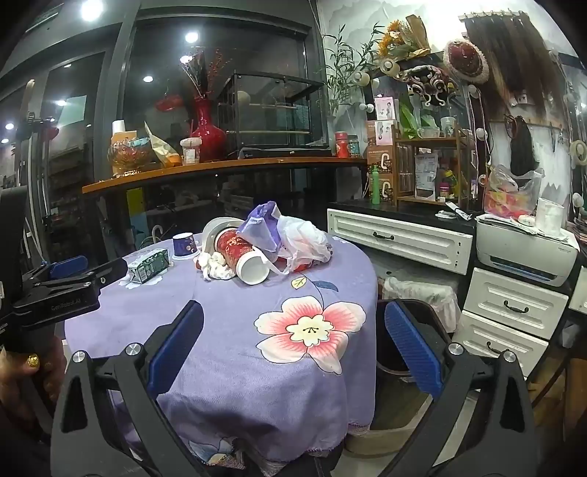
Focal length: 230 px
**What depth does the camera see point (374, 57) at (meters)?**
1.022 m

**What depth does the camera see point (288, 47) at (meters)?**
1.489 m

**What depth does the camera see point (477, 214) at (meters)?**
0.686 m

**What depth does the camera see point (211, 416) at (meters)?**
0.167 m

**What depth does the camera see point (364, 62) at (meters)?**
1.100 m

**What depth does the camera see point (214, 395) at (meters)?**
0.180 m

